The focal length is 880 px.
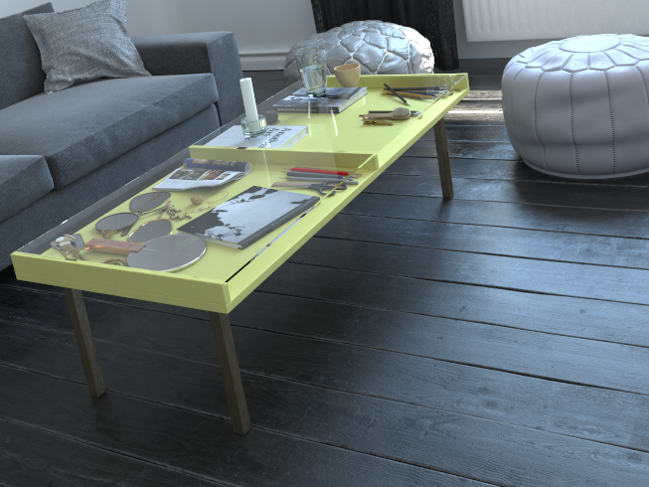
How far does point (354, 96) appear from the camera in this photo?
10.8 metres

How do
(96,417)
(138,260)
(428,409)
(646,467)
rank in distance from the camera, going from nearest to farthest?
(646,467)
(428,409)
(96,417)
(138,260)

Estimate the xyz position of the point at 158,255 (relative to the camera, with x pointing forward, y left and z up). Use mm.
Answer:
(11039, 2076, -157)

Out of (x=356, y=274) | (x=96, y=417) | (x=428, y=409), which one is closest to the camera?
(x=428, y=409)

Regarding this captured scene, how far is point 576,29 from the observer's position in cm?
407

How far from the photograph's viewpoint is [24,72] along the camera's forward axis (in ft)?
11.7

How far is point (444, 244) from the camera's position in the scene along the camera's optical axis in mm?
2625

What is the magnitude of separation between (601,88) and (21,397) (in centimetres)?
189

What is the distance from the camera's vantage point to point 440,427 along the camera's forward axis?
188cm

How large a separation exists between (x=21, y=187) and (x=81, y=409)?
2.91 ft

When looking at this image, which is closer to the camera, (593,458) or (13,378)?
(593,458)

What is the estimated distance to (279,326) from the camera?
2342 mm

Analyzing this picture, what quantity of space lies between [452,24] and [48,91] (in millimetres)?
1943

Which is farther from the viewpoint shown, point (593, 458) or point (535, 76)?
point (535, 76)

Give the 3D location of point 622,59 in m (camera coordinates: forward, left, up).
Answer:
(2.79, -0.95, 0.58)

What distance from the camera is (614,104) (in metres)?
2.74

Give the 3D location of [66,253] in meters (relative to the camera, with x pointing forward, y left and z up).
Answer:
(11.21, 3.30, -0.14)

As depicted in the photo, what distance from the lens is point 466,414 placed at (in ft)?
6.26

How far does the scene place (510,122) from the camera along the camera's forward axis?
2993mm

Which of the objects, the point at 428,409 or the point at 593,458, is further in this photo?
the point at 428,409

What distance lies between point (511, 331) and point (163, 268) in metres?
9.14

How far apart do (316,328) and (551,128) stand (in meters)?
1.08

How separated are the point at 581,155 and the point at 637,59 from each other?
352mm
